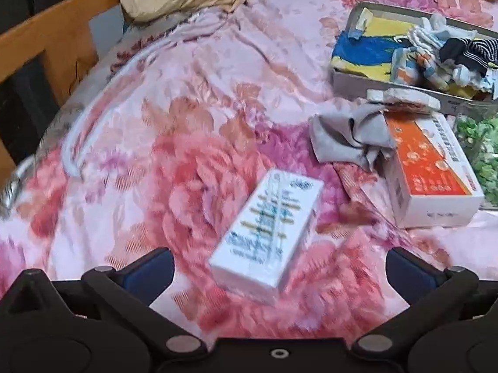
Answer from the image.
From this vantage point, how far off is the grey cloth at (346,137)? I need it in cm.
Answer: ~31.6 cm
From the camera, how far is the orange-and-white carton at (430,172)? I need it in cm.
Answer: ~27.3 cm
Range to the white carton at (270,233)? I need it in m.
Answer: ~0.242 m
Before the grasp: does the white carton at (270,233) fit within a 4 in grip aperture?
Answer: Yes
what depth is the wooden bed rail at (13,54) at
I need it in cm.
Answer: ~31.4 cm
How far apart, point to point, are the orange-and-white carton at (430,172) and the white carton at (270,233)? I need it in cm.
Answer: ~15.2 cm
